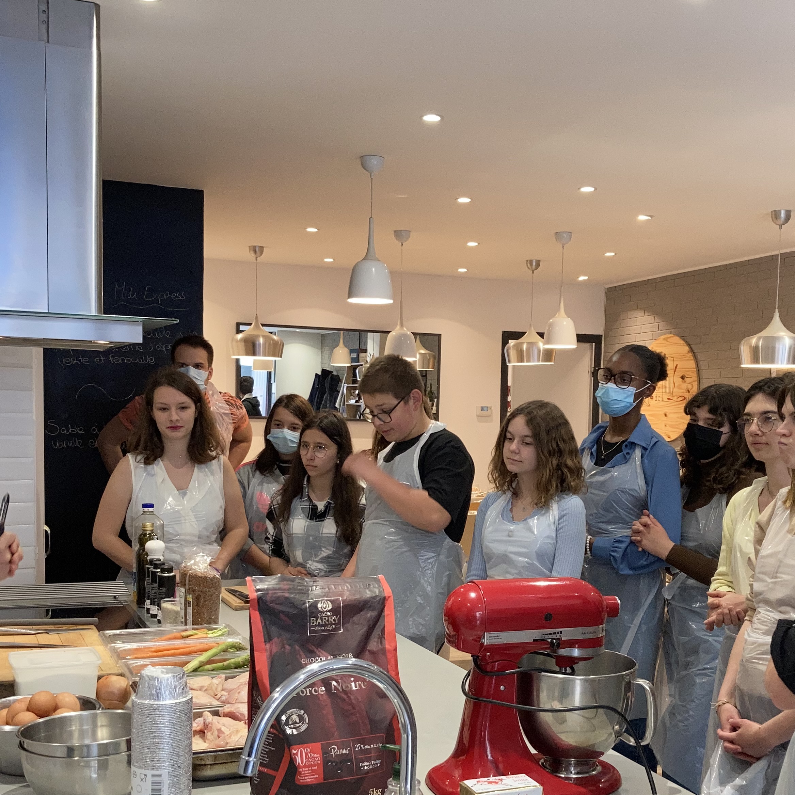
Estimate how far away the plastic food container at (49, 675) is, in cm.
191.0
